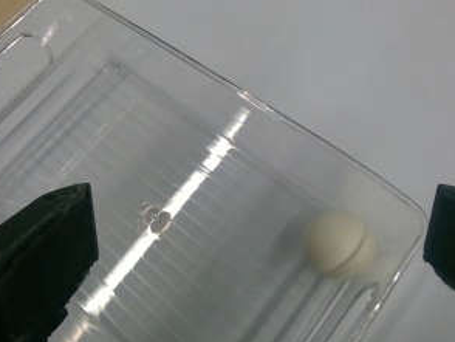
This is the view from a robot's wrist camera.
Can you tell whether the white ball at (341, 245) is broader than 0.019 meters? yes
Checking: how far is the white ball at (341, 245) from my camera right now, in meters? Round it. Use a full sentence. The z-distance from the camera to the white ball at (341, 245) is 0.18 meters.
